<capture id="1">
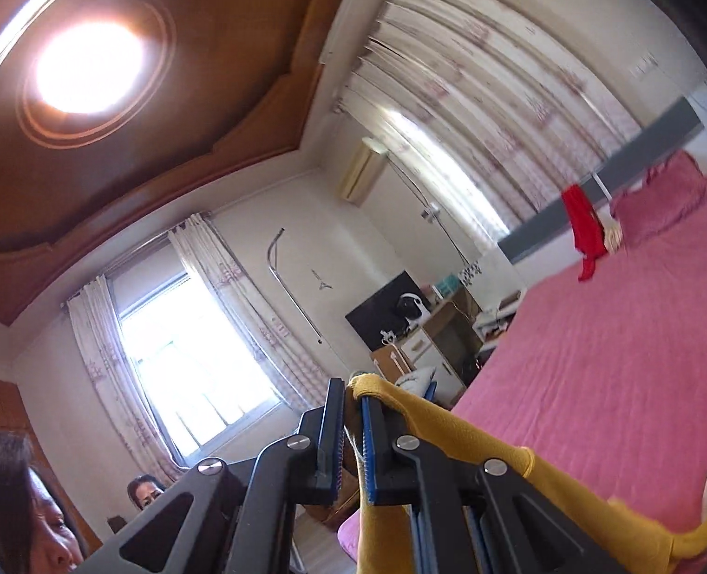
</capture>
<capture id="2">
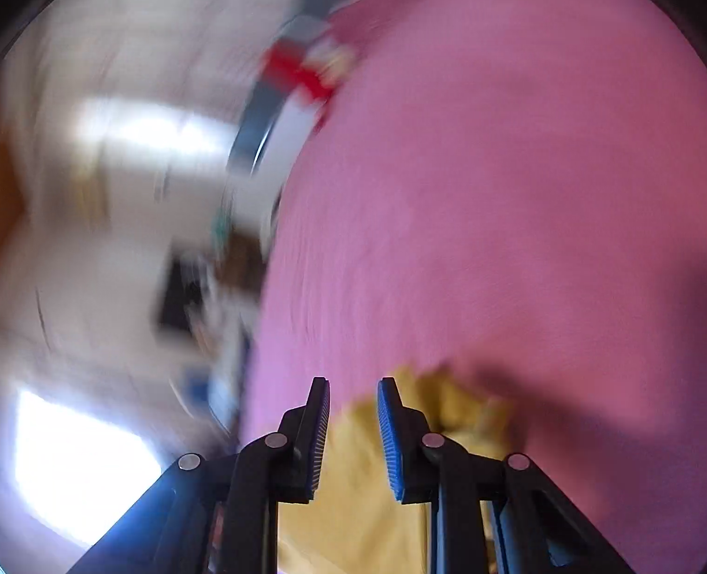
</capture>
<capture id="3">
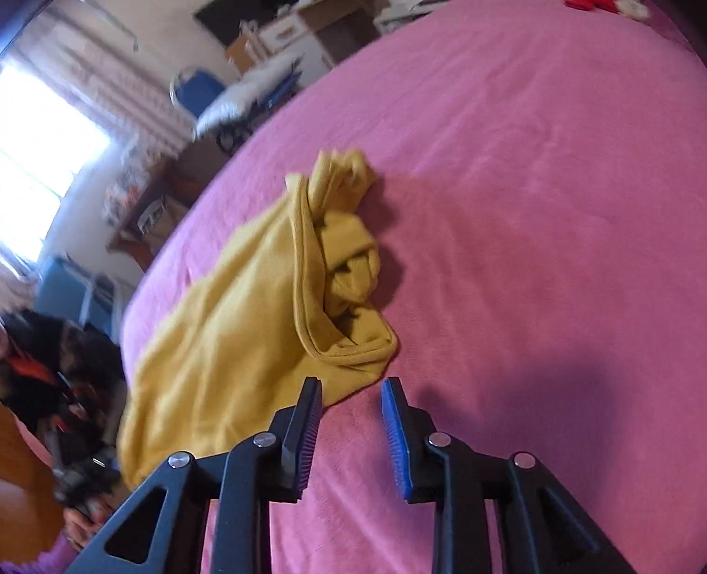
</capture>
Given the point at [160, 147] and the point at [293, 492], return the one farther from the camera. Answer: the point at [160, 147]
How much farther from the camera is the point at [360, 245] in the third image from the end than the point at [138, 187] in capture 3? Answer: 1.90 m
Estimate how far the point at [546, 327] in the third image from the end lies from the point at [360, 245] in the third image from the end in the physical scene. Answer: around 2.08 m
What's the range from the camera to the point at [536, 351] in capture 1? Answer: around 1.09 m
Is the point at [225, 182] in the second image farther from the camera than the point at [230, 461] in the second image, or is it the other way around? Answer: the point at [225, 182] in the second image
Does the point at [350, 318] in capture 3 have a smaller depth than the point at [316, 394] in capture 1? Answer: yes
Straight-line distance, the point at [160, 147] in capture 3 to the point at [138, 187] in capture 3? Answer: around 0.23 m
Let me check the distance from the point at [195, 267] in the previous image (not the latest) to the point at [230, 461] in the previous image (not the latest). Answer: around 2.10 m
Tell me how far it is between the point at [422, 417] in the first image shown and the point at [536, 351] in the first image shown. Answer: around 1.30 m
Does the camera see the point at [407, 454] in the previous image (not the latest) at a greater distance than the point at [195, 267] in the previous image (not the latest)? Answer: no
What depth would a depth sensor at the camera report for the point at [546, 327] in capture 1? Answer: around 1.20 m
